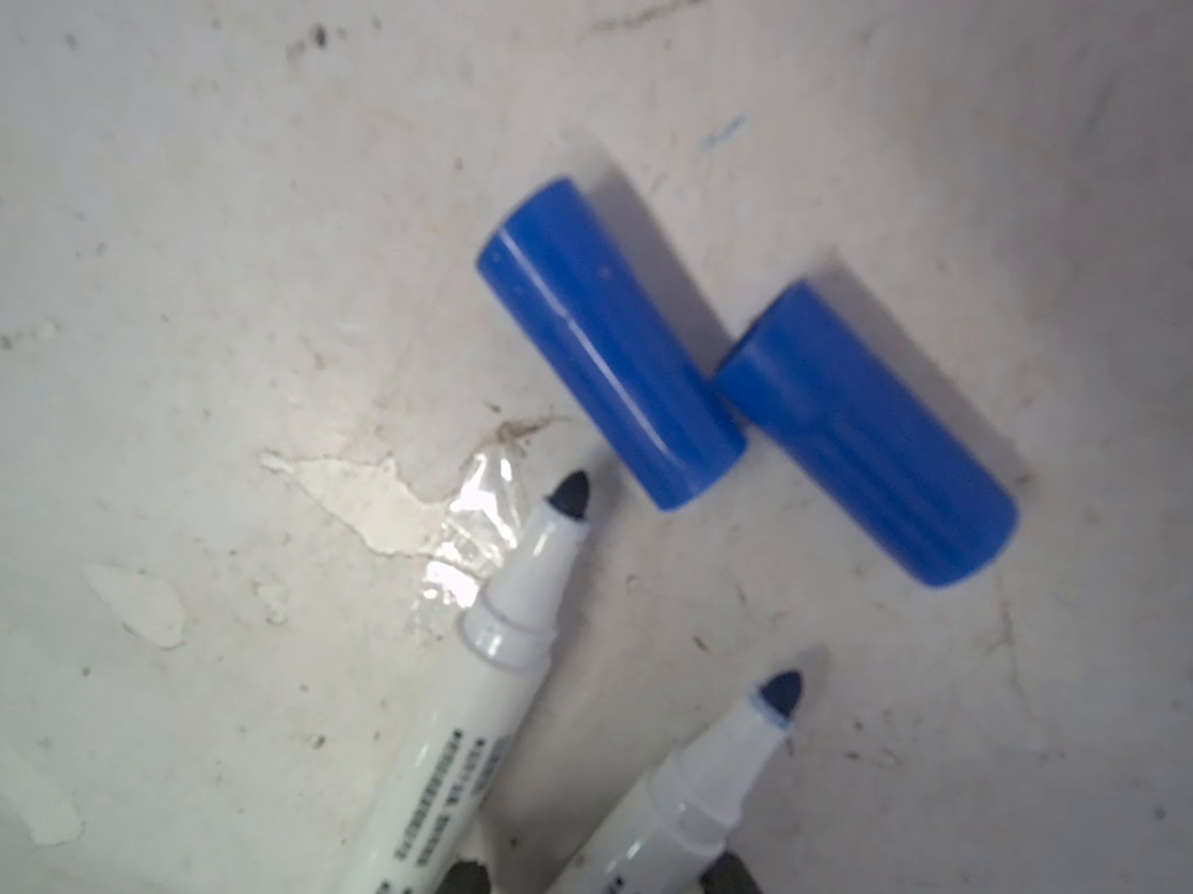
viewer distance to the blue cap at (557, 274) (cm): 6.6
viewer distance to the pen at (494, 666) (cm): 7.8
the blue cap at (557, 274) length (cm): 3.4
width of the blue cap at (557, 274) in scene (cm): 1.2
